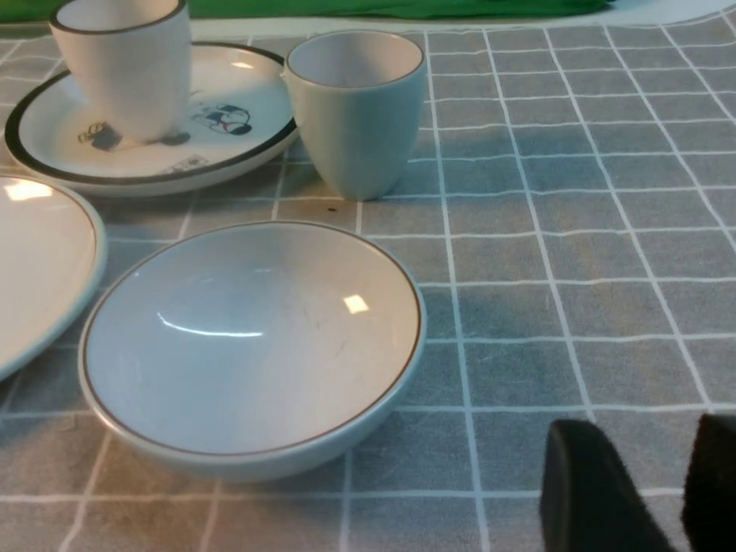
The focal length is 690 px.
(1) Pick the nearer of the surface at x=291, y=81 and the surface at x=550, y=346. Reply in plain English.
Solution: Looking at the surface at x=291, y=81 and the surface at x=550, y=346, the camera sits closer to the surface at x=550, y=346.
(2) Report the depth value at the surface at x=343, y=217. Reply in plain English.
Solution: Along the camera's viewing axis, the surface at x=343, y=217 is 0.380 metres out.
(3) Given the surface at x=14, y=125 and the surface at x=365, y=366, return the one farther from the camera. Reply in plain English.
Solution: In terms of distance to the camera, between the surface at x=14, y=125 and the surface at x=365, y=366 the larger belongs to the surface at x=14, y=125.
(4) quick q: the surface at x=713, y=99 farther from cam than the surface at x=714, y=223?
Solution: yes
